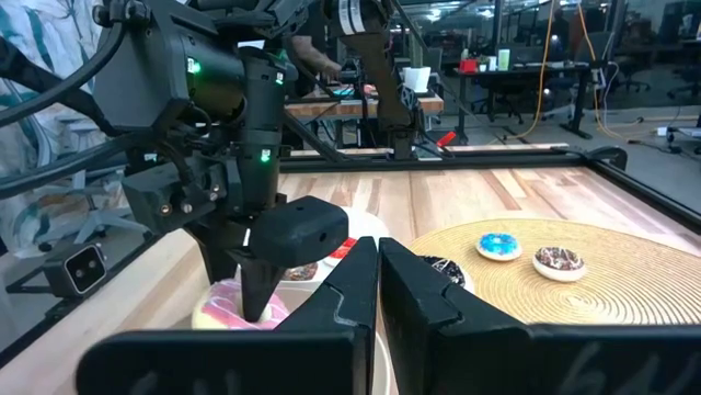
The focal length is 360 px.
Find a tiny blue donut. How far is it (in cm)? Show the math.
Location: (497, 246)
Edges: (478, 246), (519, 246)
Size in pixels = 519 - 478 = 41 px
Real size: about 4.7 cm
Depth = focal length * real size / size in pixels = 360 * 4.7 / 41 = 41.3 cm
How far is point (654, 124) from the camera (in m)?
4.065
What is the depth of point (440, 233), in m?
0.491
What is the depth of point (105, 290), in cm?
41.0
